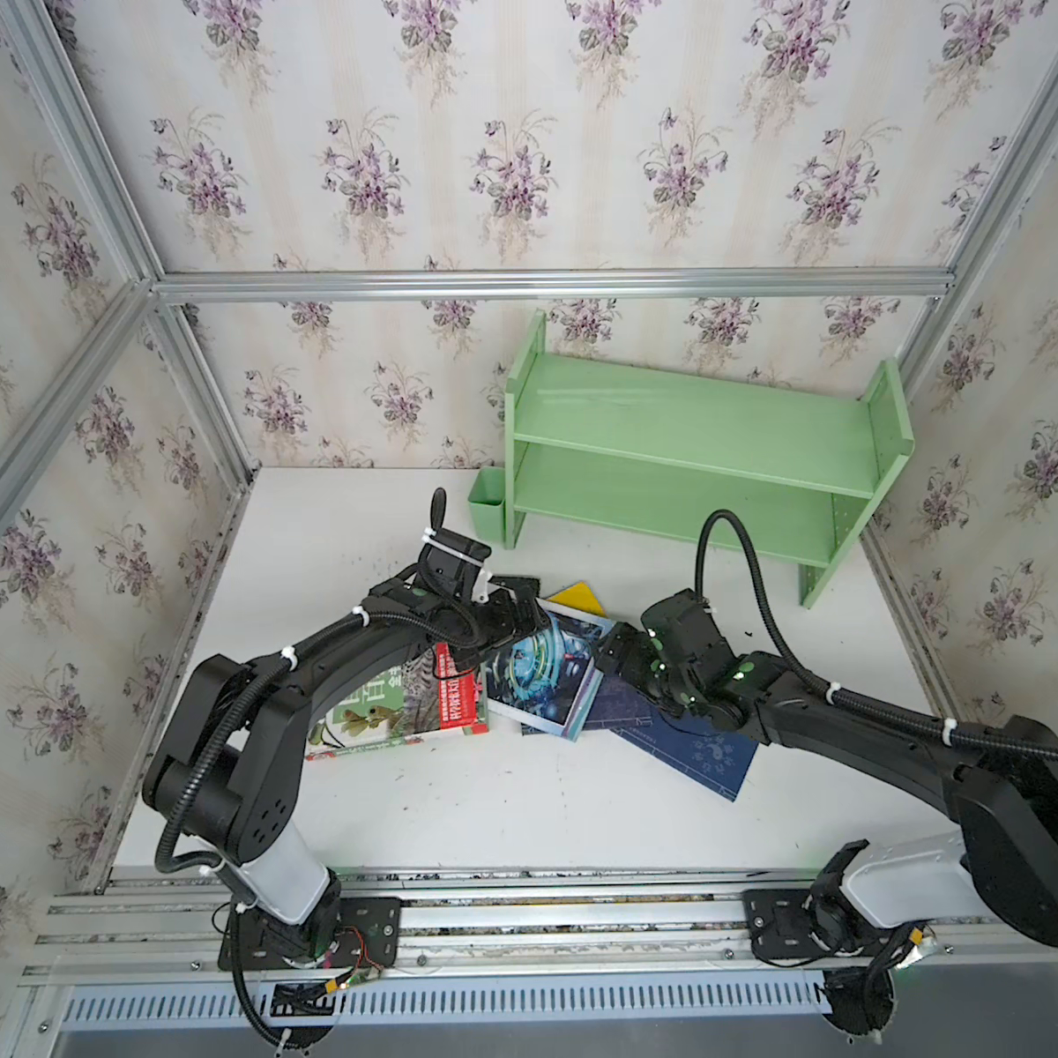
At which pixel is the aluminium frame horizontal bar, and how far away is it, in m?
(425, 285), 1.018 m
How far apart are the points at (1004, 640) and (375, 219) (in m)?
1.103
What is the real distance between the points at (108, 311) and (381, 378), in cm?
41.5
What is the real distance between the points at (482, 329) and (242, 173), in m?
0.406
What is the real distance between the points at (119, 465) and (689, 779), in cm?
90.7
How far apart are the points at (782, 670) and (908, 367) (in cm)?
74.1
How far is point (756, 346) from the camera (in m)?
1.108
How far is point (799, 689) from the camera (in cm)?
59.0
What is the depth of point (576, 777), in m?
0.865
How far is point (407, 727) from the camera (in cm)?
85.9
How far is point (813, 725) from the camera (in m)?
0.559
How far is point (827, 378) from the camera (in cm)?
115.2
